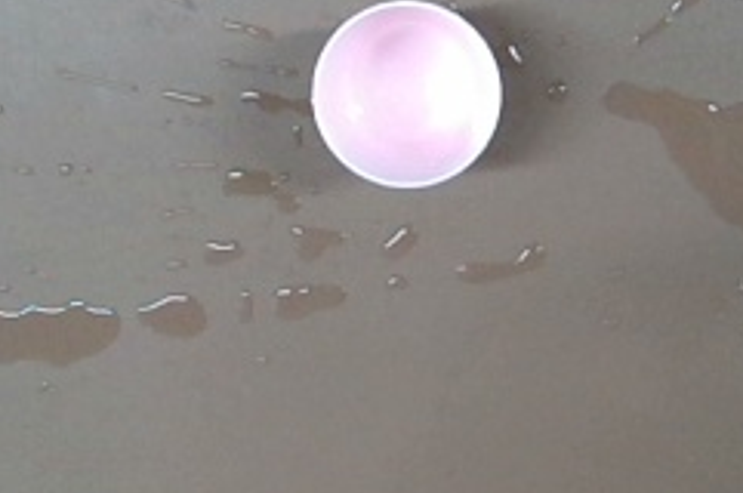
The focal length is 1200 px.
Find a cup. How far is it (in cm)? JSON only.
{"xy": [408, 97], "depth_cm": 55.6}
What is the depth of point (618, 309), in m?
0.598
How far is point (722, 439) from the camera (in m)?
0.615
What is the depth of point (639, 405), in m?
0.611
